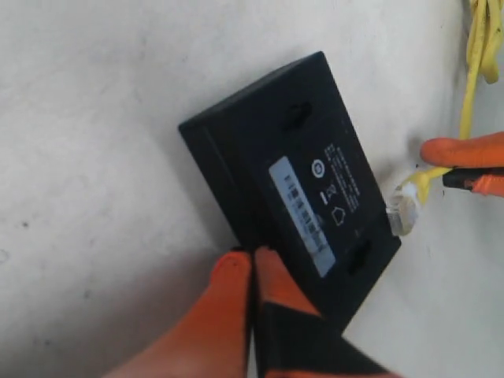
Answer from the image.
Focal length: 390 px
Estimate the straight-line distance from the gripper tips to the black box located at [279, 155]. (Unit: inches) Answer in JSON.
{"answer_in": 1.5}

